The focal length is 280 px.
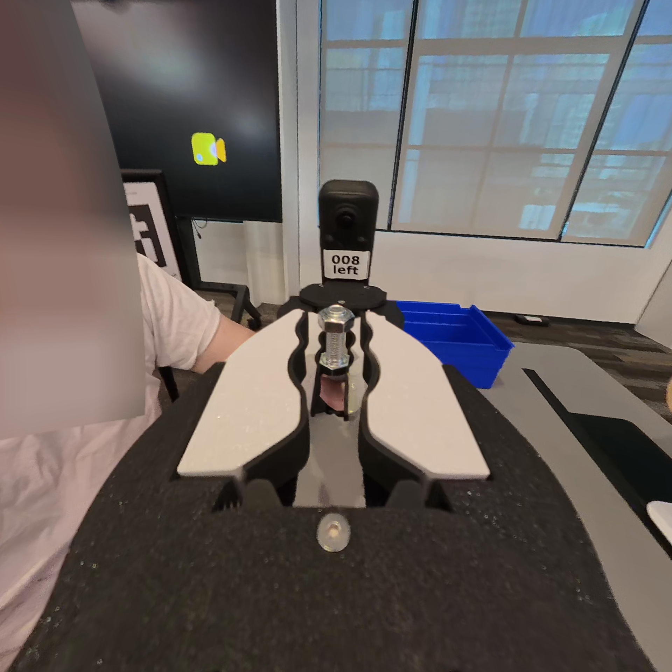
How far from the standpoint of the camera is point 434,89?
89.65 inches

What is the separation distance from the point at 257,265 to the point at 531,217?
101.72 inches

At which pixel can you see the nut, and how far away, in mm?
[336,322], 136 mm

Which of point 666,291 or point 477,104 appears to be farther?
point 666,291

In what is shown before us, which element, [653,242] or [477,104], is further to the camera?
[653,242]

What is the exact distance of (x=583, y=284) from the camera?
2.68 meters

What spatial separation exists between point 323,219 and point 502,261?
9.881ft

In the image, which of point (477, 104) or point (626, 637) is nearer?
point (626, 637)

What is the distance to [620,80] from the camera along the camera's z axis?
82.57 inches

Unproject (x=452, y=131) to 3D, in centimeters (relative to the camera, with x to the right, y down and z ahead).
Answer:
(98.2, -172.3, 237.9)

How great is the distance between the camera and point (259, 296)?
9.534 feet

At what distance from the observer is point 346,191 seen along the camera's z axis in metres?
0.20

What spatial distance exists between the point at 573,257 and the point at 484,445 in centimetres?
339.3

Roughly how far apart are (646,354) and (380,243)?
241.1 centimetres

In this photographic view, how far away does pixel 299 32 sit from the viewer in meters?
2.19

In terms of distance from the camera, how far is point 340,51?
226.2cm

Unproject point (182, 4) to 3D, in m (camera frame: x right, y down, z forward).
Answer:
(-0.658, -1.420, 1.207)

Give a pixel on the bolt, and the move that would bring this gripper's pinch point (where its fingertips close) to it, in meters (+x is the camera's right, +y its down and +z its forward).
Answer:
(333, 342), offset (-0.001, 0.013, 0.002)

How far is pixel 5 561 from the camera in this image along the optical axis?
0.783 feet
